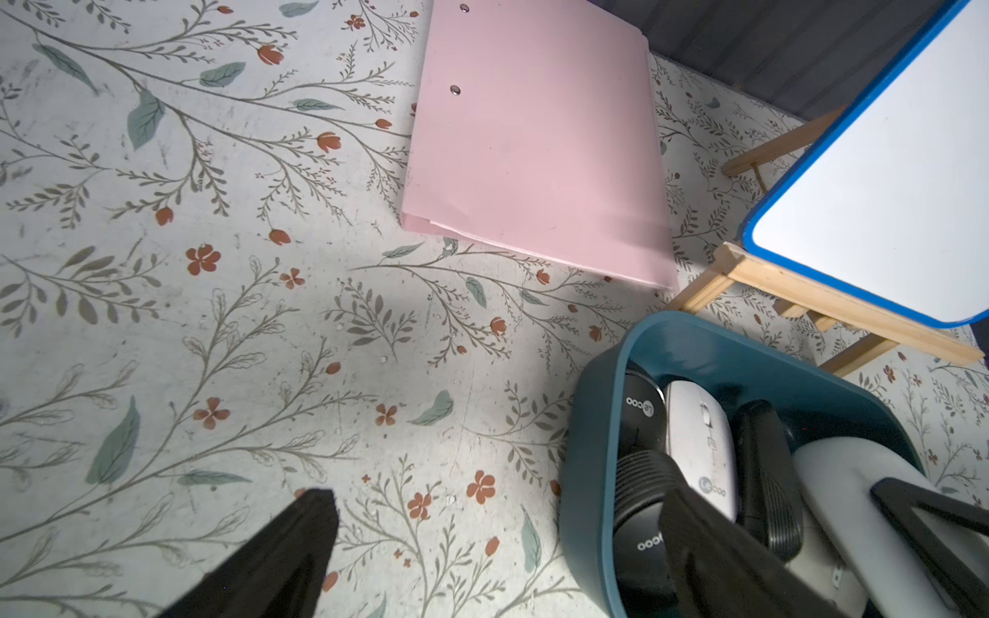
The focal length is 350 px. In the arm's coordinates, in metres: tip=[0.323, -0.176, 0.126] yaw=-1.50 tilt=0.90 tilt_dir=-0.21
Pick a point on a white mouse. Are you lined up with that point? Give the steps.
White mouse: pixel (698, 432)
Spot straight below the gripper: (428, 480)
Error right in the picture ≈ 0.169 m
Error up in the picture ≈ 0.025 m
Picture right, in the arm's axes = (cos(yaw), sin(yaw)) = (cos(-1.50), sin(-1.50)) = (0.071, -0.997)
Picture up, in the arm's axes = (-sin(yaw), cos(yaw)) = (0.997, 0.071)
Move = error right × picture right + error up × picture up = 0.169 × (0.071, -0.997) + 0.025 × (0.997, 0.071) = (0.037, -0.167) m
New position = tip + move = (0.323, -0.176) + (0.037, -0.167) = (0.360, -0.343) m
Distance to move = √(0.037² + (-0.167)²) = 0.171 m
Lined up (within 0.02 m)? 0.171 ≥ 0.02, so no
